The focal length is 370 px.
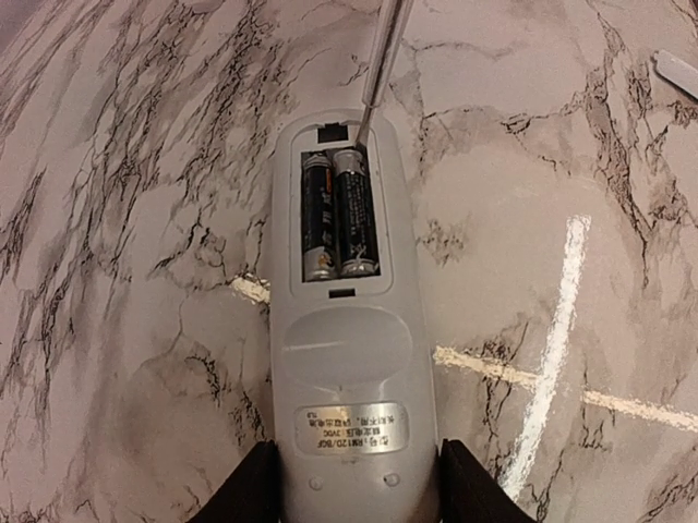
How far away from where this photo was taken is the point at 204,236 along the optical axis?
137 millimetres

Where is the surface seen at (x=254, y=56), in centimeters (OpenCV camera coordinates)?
(-5.1, -10.7, 16.0)

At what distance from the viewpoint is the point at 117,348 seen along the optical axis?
5.15 inches

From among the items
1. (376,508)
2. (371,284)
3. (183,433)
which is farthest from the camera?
(183,433)

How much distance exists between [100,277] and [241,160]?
84mm

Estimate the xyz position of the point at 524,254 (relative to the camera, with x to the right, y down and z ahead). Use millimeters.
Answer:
(58, -5, 118)

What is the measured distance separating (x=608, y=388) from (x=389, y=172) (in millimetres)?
105

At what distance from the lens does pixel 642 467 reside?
0.091 m

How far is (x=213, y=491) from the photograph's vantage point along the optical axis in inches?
4.38

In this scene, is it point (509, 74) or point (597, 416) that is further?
point (509, 74)

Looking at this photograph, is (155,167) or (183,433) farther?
(155,167)

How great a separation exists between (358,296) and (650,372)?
0.360ft

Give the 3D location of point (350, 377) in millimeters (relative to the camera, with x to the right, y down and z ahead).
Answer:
(-1, 26, 87)

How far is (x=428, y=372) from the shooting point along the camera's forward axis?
0.093 m

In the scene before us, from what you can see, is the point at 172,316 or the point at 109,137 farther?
the point at 109,137

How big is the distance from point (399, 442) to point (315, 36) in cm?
17.7

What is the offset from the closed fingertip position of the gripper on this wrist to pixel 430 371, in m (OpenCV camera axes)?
(0.019, -0.026, 0.001)

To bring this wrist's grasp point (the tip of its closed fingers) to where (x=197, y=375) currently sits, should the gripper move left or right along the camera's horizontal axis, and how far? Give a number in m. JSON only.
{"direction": "left", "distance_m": 0.059}

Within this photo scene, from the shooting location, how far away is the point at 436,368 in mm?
113

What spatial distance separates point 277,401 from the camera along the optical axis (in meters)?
0.090

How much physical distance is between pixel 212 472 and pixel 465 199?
0.442ft

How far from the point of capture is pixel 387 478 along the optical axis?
0.078m

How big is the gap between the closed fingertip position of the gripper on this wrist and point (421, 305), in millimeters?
47

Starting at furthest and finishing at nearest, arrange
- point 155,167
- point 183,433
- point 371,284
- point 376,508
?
point 155,167 > point 183,433 > point 371,284 > point 376,508

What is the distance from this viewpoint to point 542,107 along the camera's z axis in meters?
0.131

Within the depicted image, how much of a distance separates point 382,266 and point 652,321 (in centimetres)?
10.4

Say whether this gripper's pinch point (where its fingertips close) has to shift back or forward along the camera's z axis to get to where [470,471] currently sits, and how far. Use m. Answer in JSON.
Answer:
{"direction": "back", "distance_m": 0.019}
